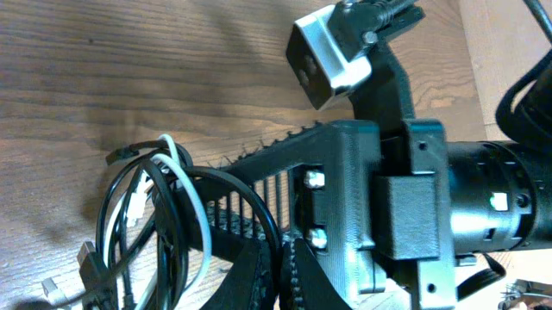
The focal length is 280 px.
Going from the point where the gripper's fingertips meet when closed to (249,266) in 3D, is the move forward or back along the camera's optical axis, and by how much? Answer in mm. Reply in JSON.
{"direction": "back", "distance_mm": 22}

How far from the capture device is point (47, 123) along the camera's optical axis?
203mm

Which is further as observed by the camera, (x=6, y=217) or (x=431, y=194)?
(x=6, y=217)

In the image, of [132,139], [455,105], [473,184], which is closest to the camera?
[473,184]

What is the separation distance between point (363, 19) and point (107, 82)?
0.207m

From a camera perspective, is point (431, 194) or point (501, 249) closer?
point (431, 194)

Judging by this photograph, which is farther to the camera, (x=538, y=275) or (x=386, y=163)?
(x=538, y=275)

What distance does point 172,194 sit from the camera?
0.108m

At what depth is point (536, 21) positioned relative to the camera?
0.624 meters

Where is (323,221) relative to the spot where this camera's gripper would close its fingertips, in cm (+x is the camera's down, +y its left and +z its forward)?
(-1.0, -1.7, 0.3)

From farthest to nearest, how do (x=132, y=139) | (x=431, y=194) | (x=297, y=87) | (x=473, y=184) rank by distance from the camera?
(x=297, y=87), (x=132, y=139), (x=473, y=184), (x=431, y=194)

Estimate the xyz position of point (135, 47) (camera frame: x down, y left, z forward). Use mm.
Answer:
(-95, 125, 244)

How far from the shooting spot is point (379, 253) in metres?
0.095

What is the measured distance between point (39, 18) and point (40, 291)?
0.646 feet

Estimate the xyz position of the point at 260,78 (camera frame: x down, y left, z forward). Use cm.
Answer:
(-8.7, 2.1, 32.0)

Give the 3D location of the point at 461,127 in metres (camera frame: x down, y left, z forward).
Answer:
(-0.063, -0.421, 0.637)

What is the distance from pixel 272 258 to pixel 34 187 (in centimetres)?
19.9

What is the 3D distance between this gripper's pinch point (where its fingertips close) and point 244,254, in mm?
19

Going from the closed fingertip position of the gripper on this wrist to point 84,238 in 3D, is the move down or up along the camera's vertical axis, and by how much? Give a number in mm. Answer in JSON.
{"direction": "down", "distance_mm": 29}

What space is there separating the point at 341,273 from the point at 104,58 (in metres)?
0.246

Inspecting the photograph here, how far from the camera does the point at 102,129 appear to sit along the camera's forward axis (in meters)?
0.222

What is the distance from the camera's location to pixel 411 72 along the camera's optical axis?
52.9 centimetres

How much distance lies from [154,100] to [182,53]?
2.20 inches

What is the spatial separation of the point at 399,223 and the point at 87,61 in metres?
0.252

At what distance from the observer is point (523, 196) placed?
0.116 meters

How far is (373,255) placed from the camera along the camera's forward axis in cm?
9.6

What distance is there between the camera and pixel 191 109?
268 millimetres
